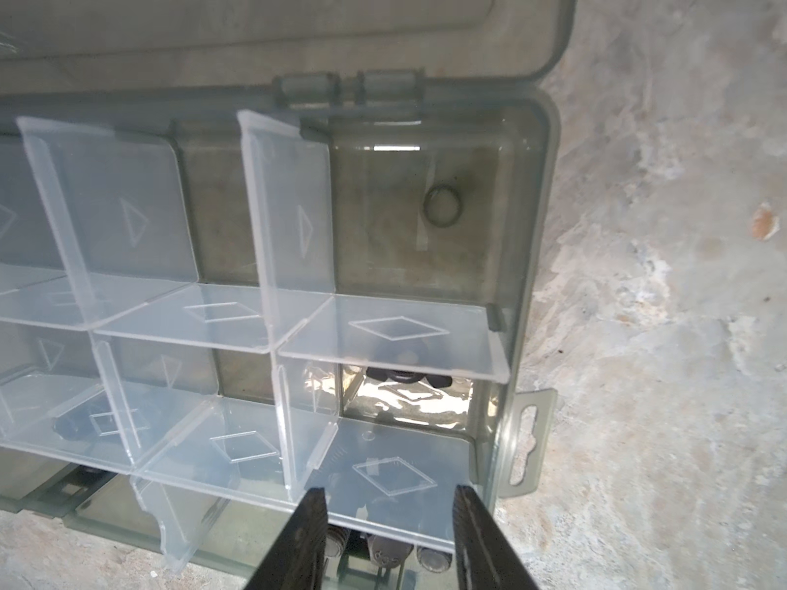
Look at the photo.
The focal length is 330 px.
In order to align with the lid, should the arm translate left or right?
left
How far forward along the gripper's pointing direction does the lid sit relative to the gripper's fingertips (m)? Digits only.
0.128
